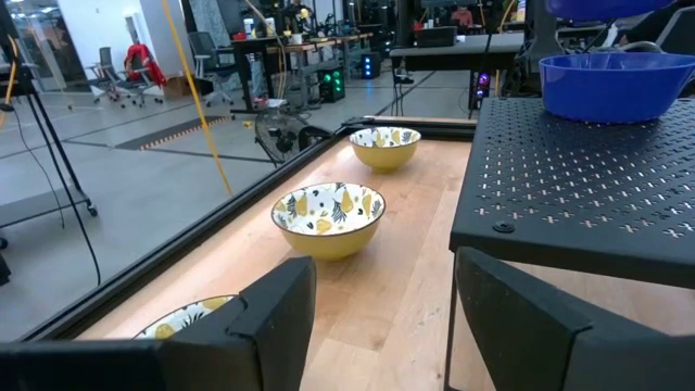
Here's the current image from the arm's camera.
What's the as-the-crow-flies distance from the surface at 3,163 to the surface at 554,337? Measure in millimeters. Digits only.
4745

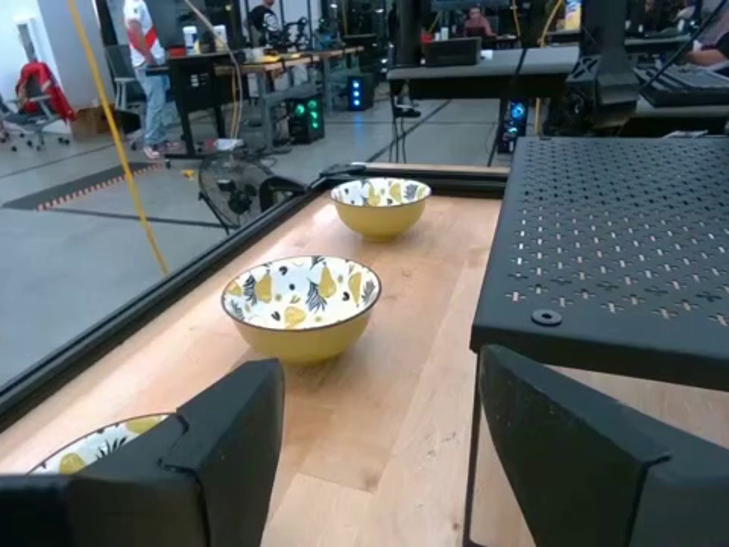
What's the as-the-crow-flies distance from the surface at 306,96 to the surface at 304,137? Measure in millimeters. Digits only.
400

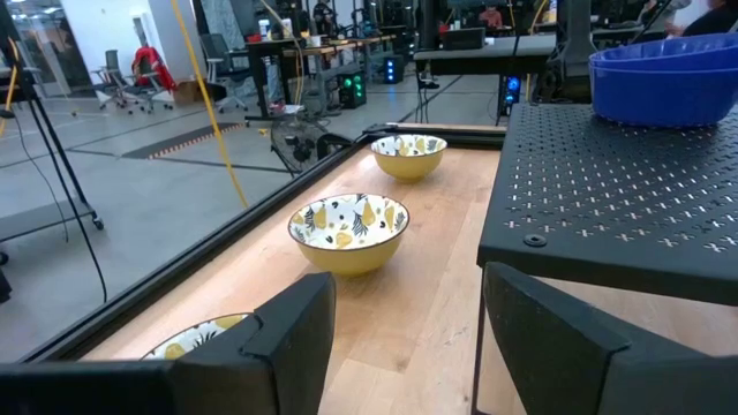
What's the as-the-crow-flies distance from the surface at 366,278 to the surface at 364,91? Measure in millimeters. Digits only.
4956

